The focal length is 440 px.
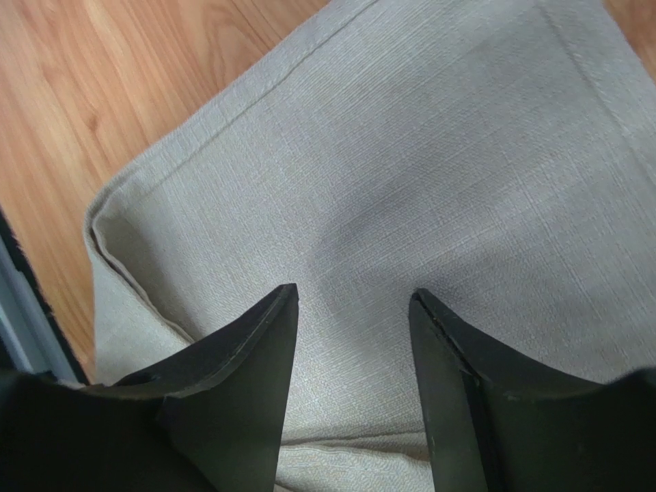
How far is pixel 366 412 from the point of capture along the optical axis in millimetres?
167

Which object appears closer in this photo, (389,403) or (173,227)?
(389,403)

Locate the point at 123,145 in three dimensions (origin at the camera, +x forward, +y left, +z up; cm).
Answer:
(20.5, 9.2, 4.5)

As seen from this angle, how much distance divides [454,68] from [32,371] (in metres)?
0.270

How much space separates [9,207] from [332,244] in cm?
19.4

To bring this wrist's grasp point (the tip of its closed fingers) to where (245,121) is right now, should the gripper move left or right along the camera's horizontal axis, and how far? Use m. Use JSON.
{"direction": "left", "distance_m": 0.041}

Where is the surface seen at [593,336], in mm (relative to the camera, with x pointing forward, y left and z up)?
(129, -81, -28)

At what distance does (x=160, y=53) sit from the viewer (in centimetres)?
18.9

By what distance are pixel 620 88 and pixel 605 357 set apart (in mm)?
79

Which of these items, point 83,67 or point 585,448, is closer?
point 585,448

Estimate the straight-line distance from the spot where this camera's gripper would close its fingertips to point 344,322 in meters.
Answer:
0.021

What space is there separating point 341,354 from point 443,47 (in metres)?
0.114

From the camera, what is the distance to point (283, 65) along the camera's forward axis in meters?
0.164

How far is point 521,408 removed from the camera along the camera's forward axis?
0.050 meters

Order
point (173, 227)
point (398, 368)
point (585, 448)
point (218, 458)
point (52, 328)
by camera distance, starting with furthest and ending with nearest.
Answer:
point (52, 328), point (173, 227), point (398, 368), point (218, 458), point (585, 448)

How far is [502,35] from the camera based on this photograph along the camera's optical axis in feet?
0.425

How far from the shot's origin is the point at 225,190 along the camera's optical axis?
18.3cm

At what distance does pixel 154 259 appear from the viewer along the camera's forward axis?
0.675 feet

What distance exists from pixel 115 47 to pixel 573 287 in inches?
8.20

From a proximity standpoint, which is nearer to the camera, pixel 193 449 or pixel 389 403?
pixel 193 449

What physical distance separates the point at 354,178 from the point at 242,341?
80mm

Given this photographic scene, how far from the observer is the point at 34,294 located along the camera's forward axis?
0.260 metres

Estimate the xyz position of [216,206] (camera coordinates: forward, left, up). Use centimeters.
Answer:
(18.6, 4.6, 1.7)

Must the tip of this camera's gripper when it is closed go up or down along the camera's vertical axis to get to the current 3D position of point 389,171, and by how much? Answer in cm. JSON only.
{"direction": "up", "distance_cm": 4.2}

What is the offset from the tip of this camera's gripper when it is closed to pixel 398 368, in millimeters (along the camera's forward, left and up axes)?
(10, -16, -28)

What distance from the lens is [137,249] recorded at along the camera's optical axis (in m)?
0.210

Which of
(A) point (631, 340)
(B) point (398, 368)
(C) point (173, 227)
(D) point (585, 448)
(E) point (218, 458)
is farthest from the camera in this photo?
(C) point (173, 227)
